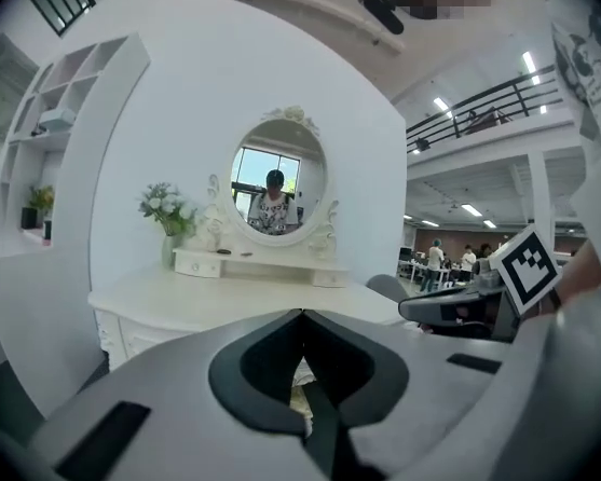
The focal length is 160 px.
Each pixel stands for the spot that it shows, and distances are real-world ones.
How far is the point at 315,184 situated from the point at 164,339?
32.42 inches

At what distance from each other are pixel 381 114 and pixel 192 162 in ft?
4.150

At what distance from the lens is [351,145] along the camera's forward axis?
851 millimetres

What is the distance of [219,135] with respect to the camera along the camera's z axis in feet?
2.009

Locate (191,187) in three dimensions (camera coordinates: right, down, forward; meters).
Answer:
(-0.467, -0.224, 0.599)

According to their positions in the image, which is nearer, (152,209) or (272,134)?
(152,209)

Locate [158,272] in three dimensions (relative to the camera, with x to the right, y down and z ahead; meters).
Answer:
(-0.511, 0.121, 0.474)

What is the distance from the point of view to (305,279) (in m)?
0.735

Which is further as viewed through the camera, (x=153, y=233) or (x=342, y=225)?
(x=342, y=225)

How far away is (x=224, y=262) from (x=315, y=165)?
2.093 ft

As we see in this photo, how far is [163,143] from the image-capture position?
534 millimetres

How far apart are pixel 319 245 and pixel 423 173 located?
10.659 ft

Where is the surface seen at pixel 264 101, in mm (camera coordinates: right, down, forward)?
(-182, -703, 658)

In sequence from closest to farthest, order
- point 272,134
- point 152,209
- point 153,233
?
point 152,209, point 153,233, point 272,134

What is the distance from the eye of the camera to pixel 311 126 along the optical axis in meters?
0.725

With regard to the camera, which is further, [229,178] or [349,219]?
[349,219]

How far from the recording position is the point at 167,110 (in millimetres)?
512

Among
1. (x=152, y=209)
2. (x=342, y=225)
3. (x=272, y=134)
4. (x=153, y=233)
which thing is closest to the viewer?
(x=152, y=209)

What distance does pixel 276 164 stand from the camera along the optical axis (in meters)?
0.729

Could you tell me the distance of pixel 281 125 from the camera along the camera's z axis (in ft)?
2.252

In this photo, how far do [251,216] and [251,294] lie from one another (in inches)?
14.15

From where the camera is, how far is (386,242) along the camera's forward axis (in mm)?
1020

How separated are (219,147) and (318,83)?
0.731m
